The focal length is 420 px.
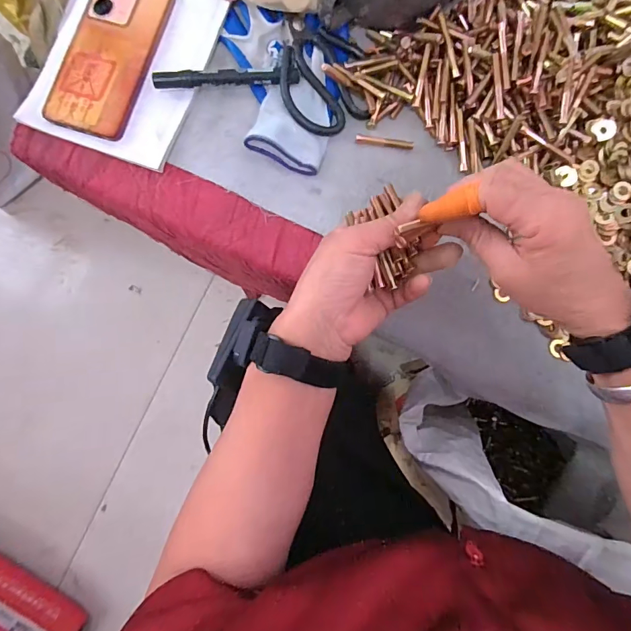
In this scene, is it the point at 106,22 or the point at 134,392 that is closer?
the point at 106,22

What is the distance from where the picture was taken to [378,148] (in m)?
0.391

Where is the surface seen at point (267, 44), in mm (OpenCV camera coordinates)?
(-47, -266, 388)

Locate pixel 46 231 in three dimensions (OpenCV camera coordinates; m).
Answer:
(-0.536, -0.172, 0.829)

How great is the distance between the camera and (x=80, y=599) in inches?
29.29

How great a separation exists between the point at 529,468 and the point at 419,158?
1.718ft

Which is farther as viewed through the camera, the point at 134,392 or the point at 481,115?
the point at 134,392

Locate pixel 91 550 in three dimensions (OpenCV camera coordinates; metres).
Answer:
(-0.382, 0.398, 0.755)

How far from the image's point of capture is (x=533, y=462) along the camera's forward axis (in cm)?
65.9

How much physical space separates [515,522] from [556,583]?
0.088 metres

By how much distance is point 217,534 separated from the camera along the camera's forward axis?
0.300m

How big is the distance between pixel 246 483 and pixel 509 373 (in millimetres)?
254

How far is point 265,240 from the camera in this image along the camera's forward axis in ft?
1.276

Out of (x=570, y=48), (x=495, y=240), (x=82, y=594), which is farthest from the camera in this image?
(x=82, y=594)

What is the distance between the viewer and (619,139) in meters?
0.353

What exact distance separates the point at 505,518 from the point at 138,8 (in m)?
0.582

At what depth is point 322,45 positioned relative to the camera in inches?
14.72

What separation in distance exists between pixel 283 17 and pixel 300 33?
0.026 metres

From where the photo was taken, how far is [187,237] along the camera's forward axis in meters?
0.396

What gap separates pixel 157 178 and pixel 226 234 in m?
0.085

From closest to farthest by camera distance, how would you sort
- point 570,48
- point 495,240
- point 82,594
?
point 495,240 → point 570,48 → point 82,594

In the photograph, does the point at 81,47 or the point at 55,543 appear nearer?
the point at 81,47

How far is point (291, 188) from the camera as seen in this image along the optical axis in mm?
388
